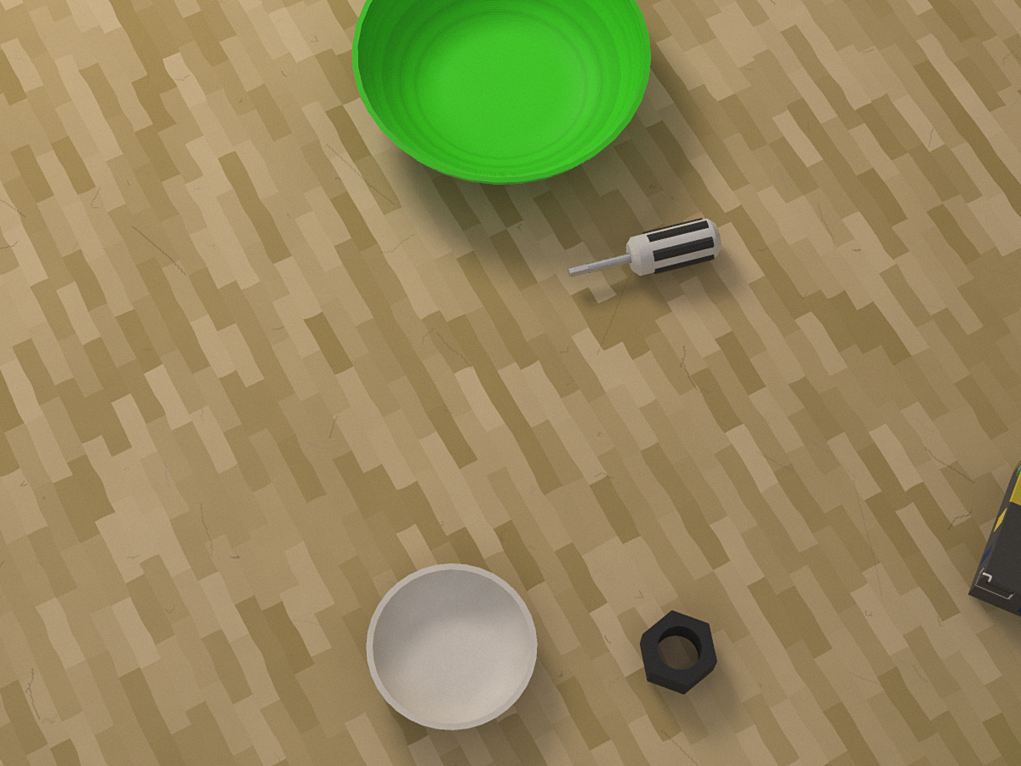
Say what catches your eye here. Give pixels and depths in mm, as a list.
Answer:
- screwdriver (663,249): 963 mm
- bowl (501,81): 1020 mm

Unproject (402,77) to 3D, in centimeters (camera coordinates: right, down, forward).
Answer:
(-5.8, -16.4, 101.3)

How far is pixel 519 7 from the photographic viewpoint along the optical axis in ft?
3.395

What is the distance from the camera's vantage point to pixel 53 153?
1.003 metres

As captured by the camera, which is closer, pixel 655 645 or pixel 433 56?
pixel 655 645

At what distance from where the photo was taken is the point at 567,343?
964 mm

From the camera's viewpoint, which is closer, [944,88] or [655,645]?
[655,645]

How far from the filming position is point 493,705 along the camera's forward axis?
0.879 meters

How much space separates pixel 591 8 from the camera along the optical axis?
102.2cm

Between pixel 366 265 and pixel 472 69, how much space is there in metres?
0.129

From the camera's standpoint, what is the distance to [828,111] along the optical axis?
102.1 centimetres

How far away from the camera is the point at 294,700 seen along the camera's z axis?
35.04 inches

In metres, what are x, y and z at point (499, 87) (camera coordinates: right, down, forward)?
(-0.006, -0.159, 1.019)

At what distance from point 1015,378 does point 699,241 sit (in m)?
0.174

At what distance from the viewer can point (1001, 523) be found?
90.1 centimetres

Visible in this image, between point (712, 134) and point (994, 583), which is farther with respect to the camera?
point (712, 134)

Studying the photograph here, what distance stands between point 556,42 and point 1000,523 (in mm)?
351

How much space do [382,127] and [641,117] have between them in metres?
0.145
